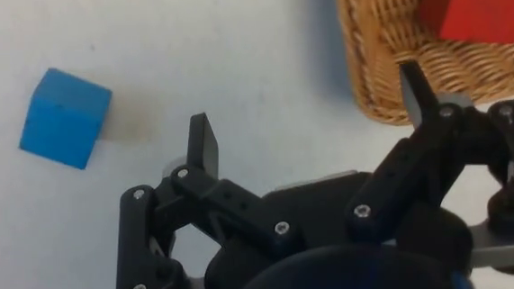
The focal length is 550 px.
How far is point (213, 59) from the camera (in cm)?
41.6
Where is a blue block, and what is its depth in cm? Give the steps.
Position in the image: (64, 118)
Edges: (50, 159), (78, 79)
Apparent size = √((78 − 50)² + (159 − 79)²) = 85 px
True size ≈ 6.5 cm
Distance from the camera = focal length × true size / apparent size = 550 × 6.5 / 85 = 42.1 cm
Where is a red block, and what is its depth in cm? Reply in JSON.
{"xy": [476, 3], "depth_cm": 32.4}
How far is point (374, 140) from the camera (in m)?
0.457
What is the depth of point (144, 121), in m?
0.447
